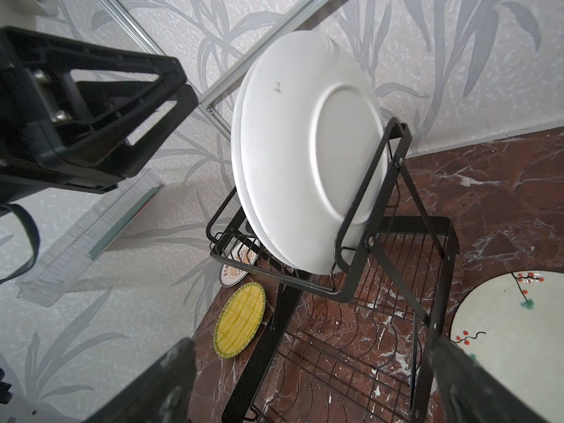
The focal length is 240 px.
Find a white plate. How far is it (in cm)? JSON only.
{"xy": [311, 129], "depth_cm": 17.2}
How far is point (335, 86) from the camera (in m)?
0.188
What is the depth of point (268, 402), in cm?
44.6
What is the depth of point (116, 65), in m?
0.145
